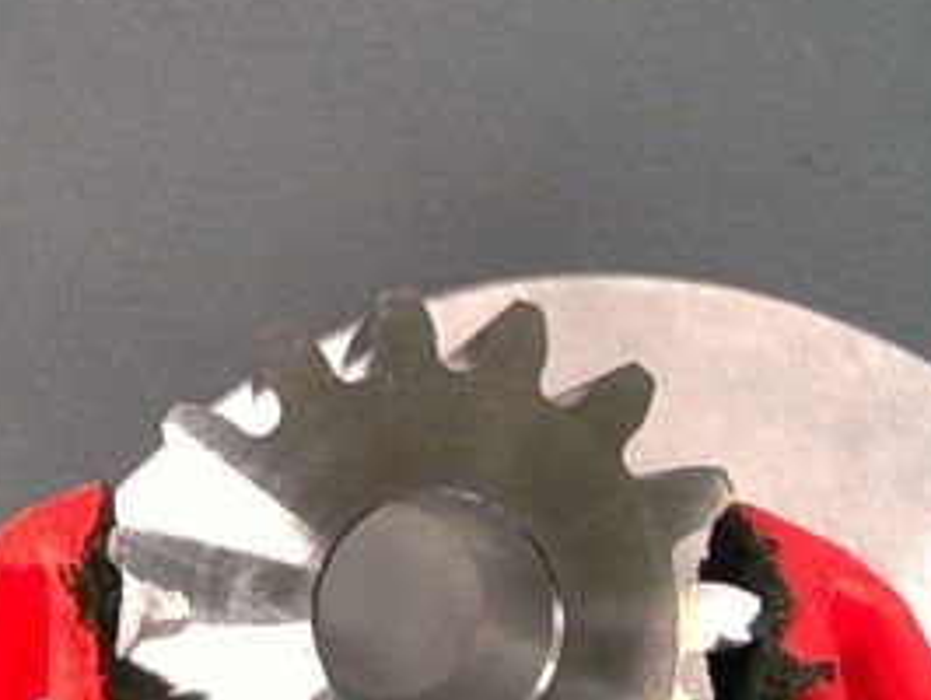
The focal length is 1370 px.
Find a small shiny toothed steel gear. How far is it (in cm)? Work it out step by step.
Location: (295, 610)
Endpoints: (164, 697), (690, 579)
Size in the image = √((690 - 164)² + (697 - 579)²) = 539 px
True size ≈ 3.4 cm
Depth = focal length × true size / size in the image = 1370 × 3.4 / 539 = 8.6 cm
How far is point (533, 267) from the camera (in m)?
0.15
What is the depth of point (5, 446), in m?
0.14
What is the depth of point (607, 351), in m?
0.14
